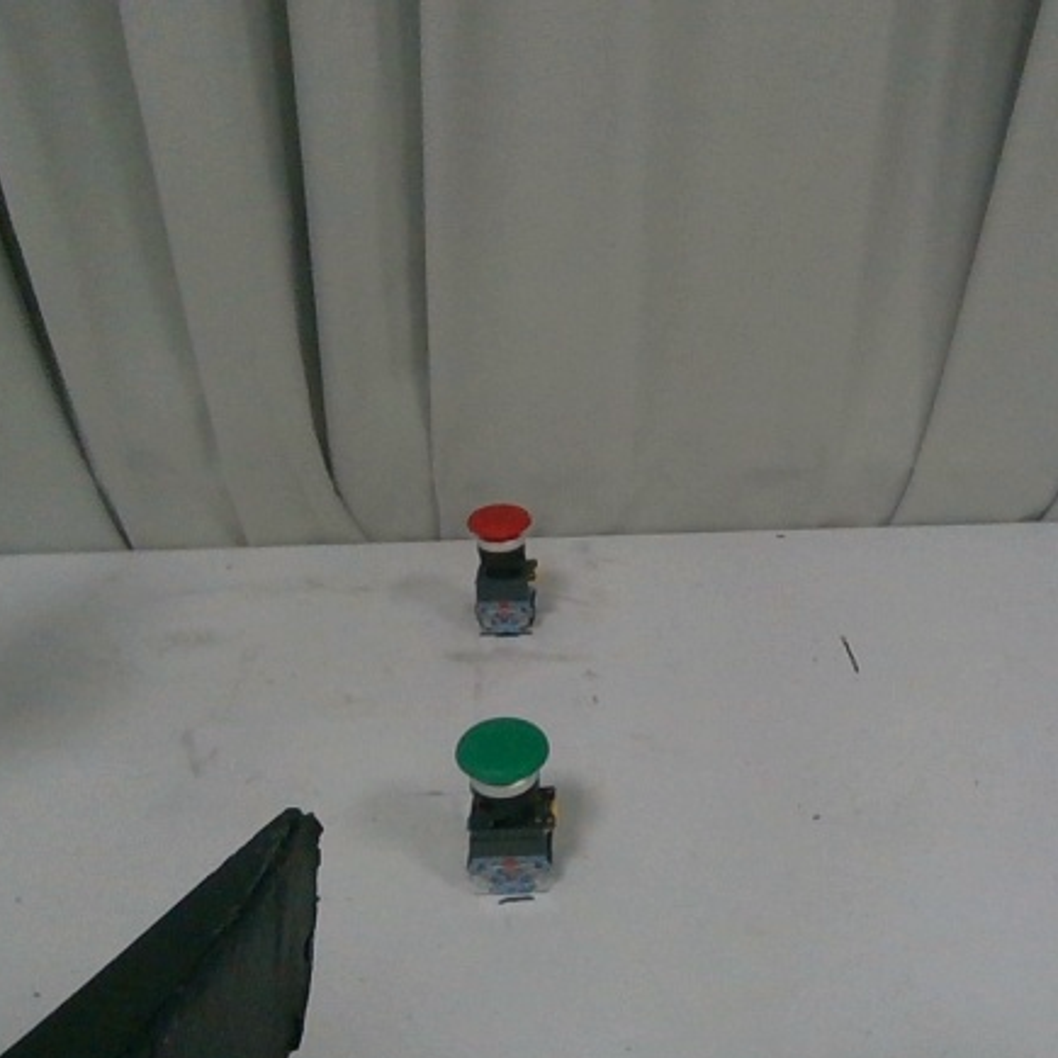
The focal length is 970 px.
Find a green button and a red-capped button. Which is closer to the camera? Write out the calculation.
Green button: at (502, 752), depth ≈ 40.0 cm
Red-capped button: at (502, 521), depth ≈ 58.3 cm
Compare the depths: 40.0 < 58.3
Closer: green button
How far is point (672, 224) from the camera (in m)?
0.58
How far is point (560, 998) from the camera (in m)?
0.39
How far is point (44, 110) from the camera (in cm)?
53.1
